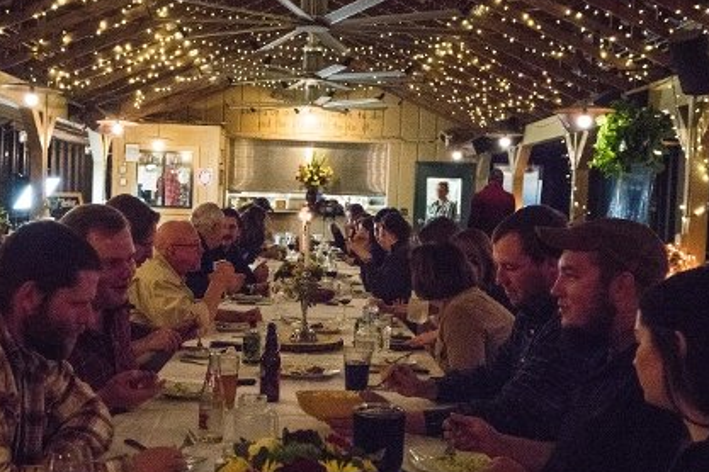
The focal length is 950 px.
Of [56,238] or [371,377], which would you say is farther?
[371,377]

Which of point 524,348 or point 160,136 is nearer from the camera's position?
point 524,348

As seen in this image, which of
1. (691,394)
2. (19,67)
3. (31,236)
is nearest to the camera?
(691,394)

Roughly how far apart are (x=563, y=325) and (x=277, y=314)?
3.46 m

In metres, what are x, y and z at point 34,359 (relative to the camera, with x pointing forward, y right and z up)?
(2.12, -0.73, -0.28)

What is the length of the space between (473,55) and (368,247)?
246 inches

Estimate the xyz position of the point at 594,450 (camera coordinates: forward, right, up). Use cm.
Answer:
(217, 54, -49)

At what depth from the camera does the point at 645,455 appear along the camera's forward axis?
2.10 meters

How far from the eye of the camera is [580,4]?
33.8 feet

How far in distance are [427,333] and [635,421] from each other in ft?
9.62

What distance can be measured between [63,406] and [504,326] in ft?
7.64

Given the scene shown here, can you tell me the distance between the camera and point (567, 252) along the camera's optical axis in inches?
101

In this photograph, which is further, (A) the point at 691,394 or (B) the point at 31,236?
(B) the point at 31,236

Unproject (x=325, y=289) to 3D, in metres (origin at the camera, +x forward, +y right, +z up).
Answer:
(6.94, -0.21, -0.39)

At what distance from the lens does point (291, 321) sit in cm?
536

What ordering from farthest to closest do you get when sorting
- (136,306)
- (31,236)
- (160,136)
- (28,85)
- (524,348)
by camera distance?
1. (160,136)
2. (28,85)
3. (136,306)
4. (524,348)
5. (31,236)

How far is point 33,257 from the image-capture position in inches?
78.2

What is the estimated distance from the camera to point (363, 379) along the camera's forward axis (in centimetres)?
329

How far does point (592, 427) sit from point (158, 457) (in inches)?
38.6

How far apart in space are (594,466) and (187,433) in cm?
109

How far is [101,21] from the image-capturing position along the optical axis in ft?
37.8

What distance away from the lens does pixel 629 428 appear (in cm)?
212

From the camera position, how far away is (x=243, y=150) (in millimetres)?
20450
